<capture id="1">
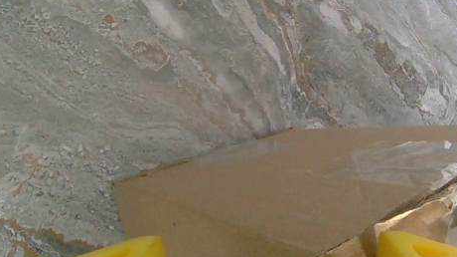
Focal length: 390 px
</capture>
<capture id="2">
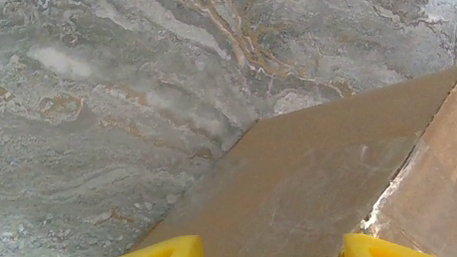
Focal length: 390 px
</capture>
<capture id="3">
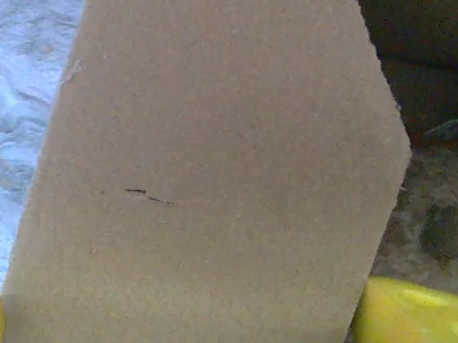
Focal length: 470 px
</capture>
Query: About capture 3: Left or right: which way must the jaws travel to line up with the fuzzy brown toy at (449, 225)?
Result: Right
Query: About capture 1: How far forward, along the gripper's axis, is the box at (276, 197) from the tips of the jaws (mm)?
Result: Approximately 33 mm
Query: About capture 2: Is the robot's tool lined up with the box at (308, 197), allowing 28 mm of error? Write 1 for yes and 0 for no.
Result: 1
